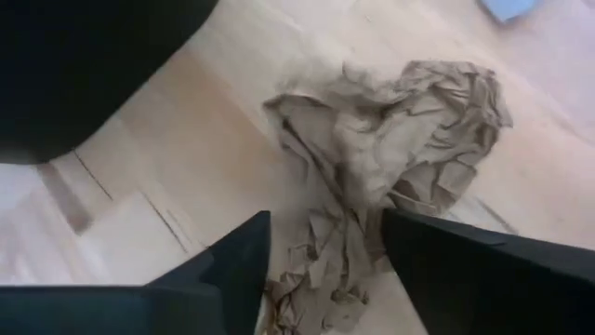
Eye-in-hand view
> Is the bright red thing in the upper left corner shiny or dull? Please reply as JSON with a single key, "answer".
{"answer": "The thing in the upper left corner is black, not bright red."}
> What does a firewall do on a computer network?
Filters network traffic, blocking unwanted connections
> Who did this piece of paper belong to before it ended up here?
I can't tell from the photo who the paper belonged to.
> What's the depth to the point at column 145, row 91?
roughly 4.9 in
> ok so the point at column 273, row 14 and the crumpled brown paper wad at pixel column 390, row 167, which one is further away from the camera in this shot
the point at column 273, row 14
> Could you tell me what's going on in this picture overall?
A crumpled piece of brown paper lies on a light, wood-look surface, with dark gripper fingers reaching in from the bottom. A large black object fills the upper left corner, and a small part of something pale blue shows at the top right. The picture is a little blurry.
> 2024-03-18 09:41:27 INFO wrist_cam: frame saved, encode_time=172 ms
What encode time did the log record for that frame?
The log recorded an encode time of 172 ms.
